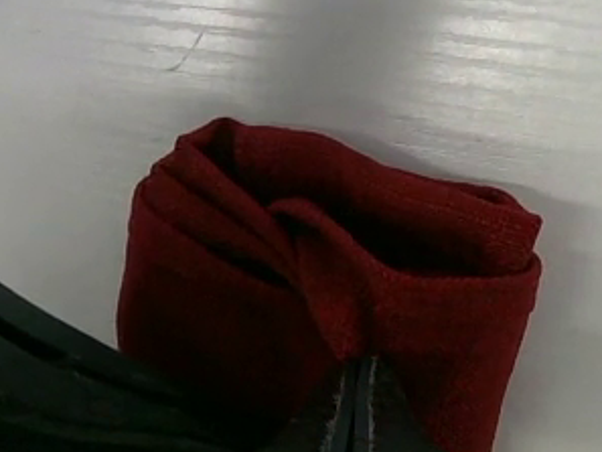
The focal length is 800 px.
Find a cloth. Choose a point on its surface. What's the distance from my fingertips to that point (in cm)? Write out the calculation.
Where the fingertips would meet: pixel (360, 381), depth ~ 14.9 cm
Cloth: pixel (292, 256), depth ~ 15.8 cm
Forward = object depth - fingertip depth = 15.8 - 14.9 = 0.9 cm
Right of the fingertips ~ -1.4 cm
Down from the fingertips ~ -2.3 cm
Distance = sqrt(forward**2 + right**2 + down**2) = sqrt(0.9**2 + (-1.4)**2 + (-2.3)**2) = 2.8 cm
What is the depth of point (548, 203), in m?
0.160
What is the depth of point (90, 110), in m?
0.188
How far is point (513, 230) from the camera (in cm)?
15.4
